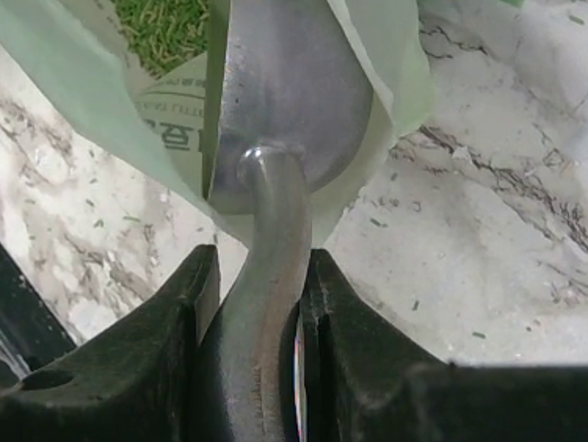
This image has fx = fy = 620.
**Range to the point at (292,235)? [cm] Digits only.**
12.4

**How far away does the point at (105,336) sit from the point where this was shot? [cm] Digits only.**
9.1

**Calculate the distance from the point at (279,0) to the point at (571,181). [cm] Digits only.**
20.9

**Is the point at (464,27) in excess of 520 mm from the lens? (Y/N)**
N.

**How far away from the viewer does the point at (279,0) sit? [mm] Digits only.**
135

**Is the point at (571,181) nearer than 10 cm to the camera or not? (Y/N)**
N.

